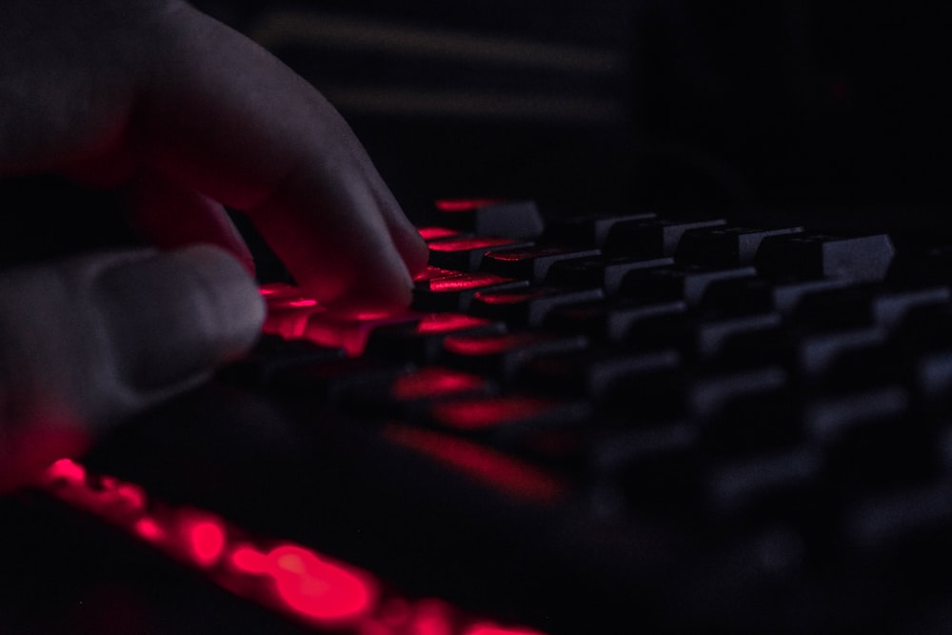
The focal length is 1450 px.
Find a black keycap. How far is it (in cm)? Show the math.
Position in the image: (826, 256)
Opposite edges: (757, 256), (892, 257)
Size in pixels = sqrt((892 - 757)^2 + (257 - 256)^2) = 135 px
Actual size ≈ 2.0 cm
Distance = focal length * actual size / size in pixels = 1450 * 2.0 / 135 = 21.5 cm
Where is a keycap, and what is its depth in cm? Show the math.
Position in the image: (505, 350)
Opposite edges: (442, 356), (586, 343)
Size in pixels = sqrt((586 - 442)^2 + (356 - 343)^2) = 145 px
Actual size ≈ 1.8 cm
Distance = focal length * actual size / size in pixels = 1450 * 1.8 / 145 = 18.0 cm
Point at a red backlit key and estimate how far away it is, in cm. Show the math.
Position in the image: (426, 335)
Opposite edges: (366, 347), (501, 322)
Size in pixels = sqrt((501 - 366)^2 + (347 - 322)^2) = 137 px
Actual size ≈ 1.8 cm
Distance = focal length * actual size / size in pixels = 1450 * 1.8 / 137 = 19.1 cm
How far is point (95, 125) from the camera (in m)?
0.232
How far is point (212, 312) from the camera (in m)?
0.178
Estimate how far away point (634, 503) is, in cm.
14.4
